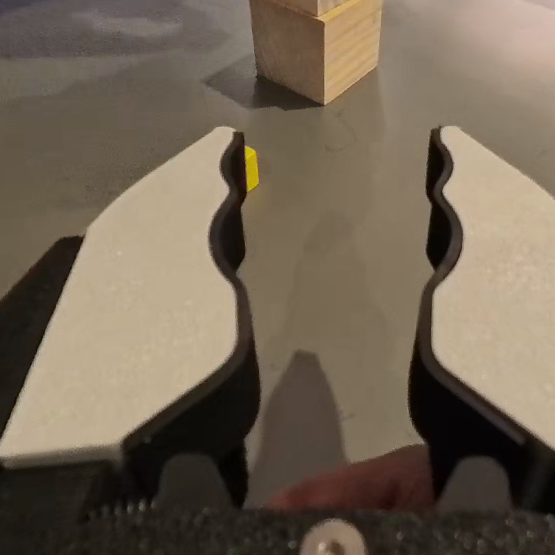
What depth does the camera see the bigger cube at (315,46) at? In mm, please. Digits only.

260

How far away from the viewer does the surface at (290,184) sit? In mm, please. Digits only.

253

How much distance separates the camera from the surface at (95,74)? In mm, please. Digits only.

314

From this vantage point, how far off is the surface at (182,132)? In mm, please. Digits only.

279

I'm trying to tell which is farther from the camera, the surface at (86,2) or the surface at (212,63).

surface at (86,2)

Compared with the surface at (532,476), is the surface at (183,242) closer to the camera?

no

dist the surface at (532,476) to the surface at (183,242)? In mm, please. Digits only.

59

